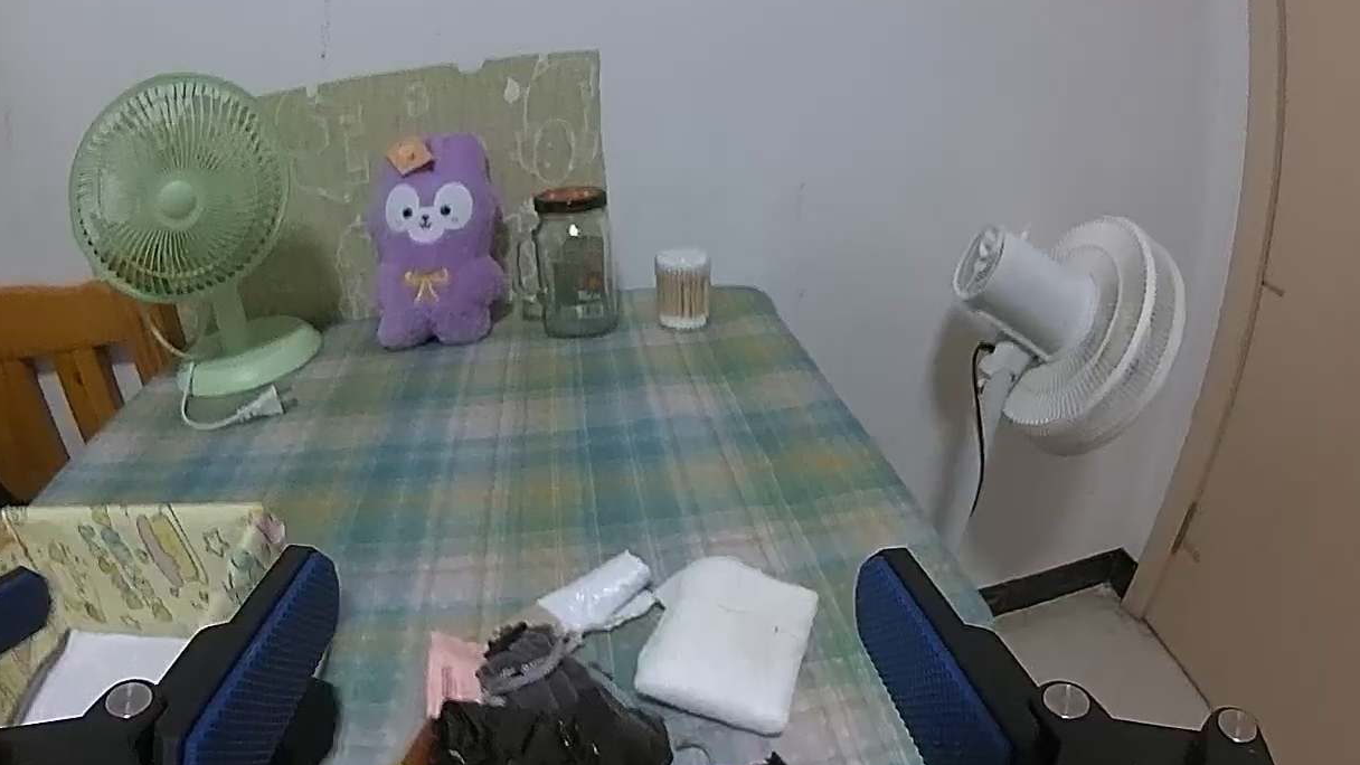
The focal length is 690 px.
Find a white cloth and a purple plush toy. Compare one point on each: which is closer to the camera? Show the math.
White cloth: pixel (723, 652), depth ≈ 29.2 cm
Purple plush toy: pixel (431, 218), depth ≈ 66.9 cm
Comparison: 29.2 < 66.9
Closer to the camera: white cloth
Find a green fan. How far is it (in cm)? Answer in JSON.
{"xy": [182, 178], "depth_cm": 51.2}
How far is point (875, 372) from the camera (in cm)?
86.9
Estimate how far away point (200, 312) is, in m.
0.77
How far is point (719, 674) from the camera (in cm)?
28.4
